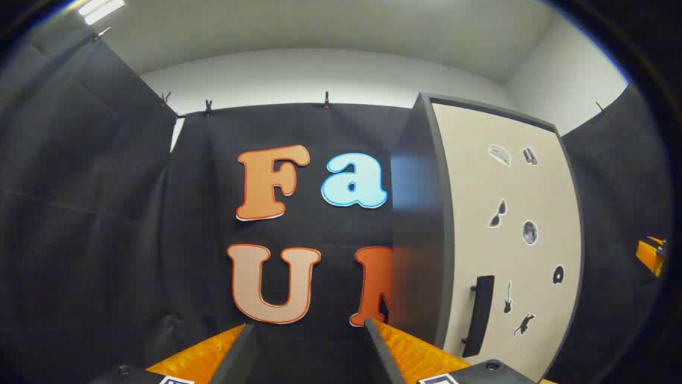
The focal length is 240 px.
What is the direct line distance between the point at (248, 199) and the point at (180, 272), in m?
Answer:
0.343 metres
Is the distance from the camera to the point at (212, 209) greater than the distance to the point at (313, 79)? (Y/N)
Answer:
N
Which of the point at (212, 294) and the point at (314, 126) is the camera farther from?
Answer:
The point at (314, 126)
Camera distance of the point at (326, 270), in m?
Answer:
0.629 metres
